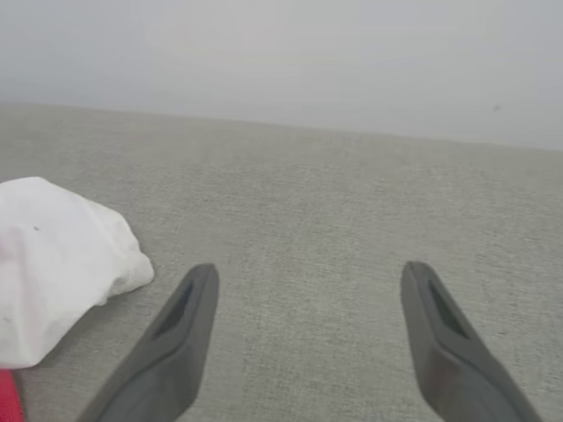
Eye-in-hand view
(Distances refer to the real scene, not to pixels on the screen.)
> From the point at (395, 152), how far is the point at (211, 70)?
280 mm
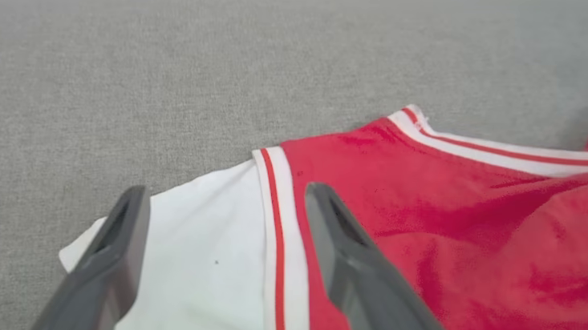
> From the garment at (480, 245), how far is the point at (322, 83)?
139 mm
